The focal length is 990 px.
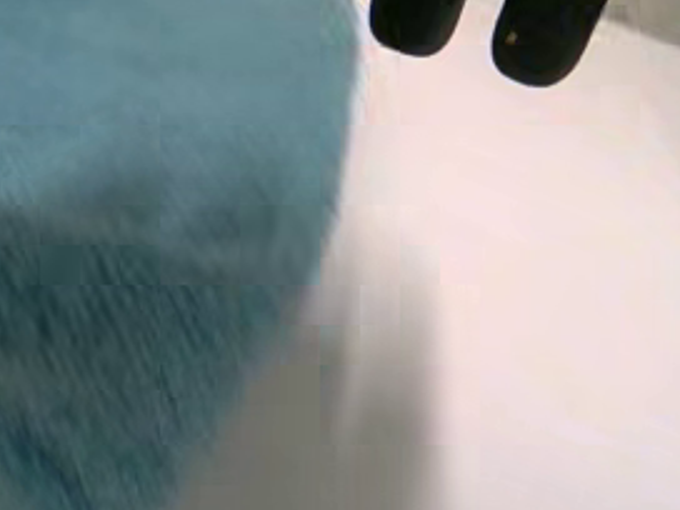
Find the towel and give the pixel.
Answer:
(36, 221)

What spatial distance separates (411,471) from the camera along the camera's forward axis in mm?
226

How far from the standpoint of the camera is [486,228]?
0.351 m

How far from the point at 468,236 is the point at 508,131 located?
12.1cm

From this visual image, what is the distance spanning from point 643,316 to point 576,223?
0.059m

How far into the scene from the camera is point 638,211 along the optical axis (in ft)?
1.344

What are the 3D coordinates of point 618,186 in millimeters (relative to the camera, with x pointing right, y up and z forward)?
(111, 28, 430)

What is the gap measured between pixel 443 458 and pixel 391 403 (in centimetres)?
1.9

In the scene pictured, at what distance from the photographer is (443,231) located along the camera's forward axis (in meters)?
0.338

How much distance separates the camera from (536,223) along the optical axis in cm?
36.8

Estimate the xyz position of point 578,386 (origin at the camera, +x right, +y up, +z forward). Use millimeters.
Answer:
(62, -35, 280)

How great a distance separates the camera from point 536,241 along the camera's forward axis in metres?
0.354

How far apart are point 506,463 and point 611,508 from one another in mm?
25

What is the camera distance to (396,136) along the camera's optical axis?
0.399m

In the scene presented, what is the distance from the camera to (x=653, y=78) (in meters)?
0.603
